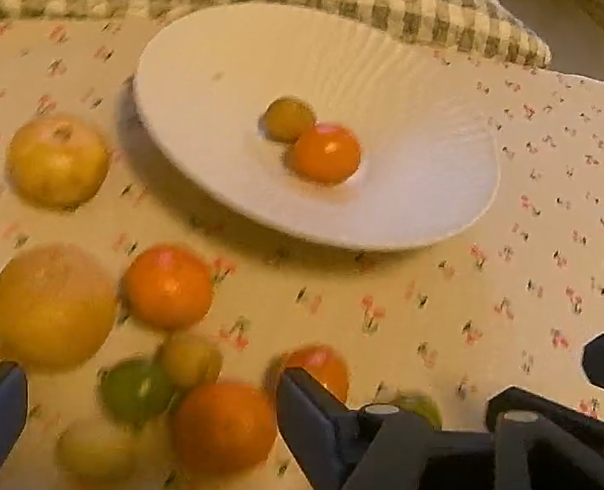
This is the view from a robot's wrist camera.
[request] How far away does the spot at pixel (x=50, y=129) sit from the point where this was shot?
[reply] About 0.289m from the camera.
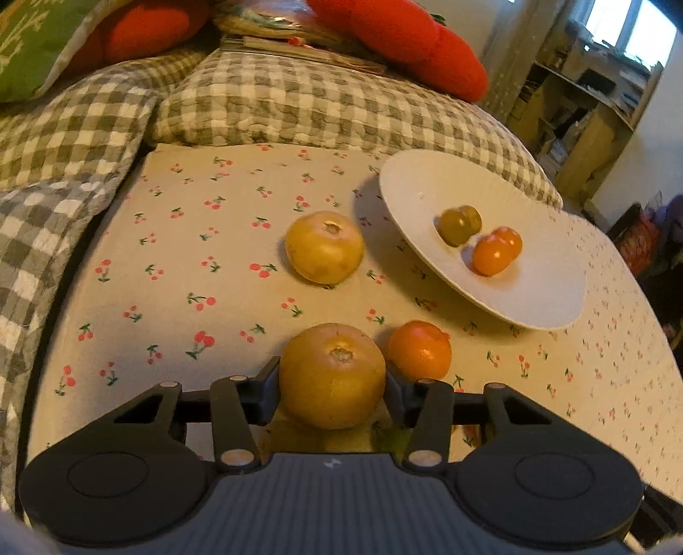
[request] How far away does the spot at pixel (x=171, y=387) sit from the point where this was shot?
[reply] About 0.089m from the camera.
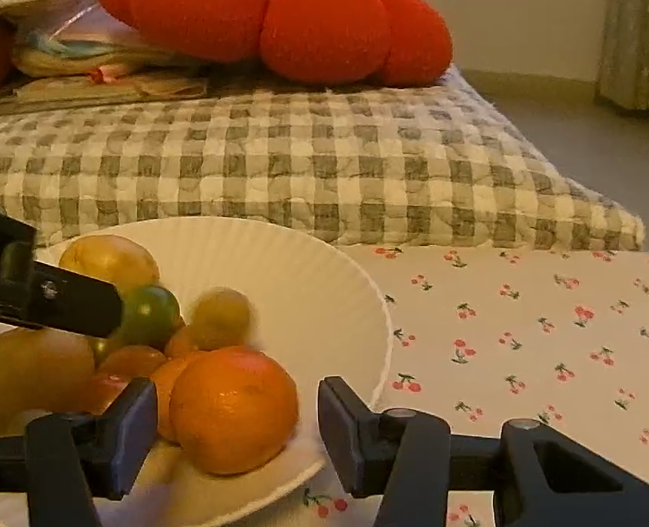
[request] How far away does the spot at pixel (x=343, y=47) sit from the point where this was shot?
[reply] About 0.447m from the camera.
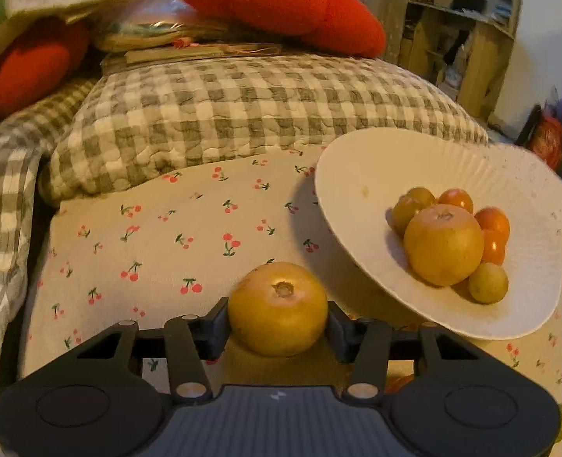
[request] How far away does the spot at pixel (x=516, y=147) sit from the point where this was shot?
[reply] About 0.419m from the camera.
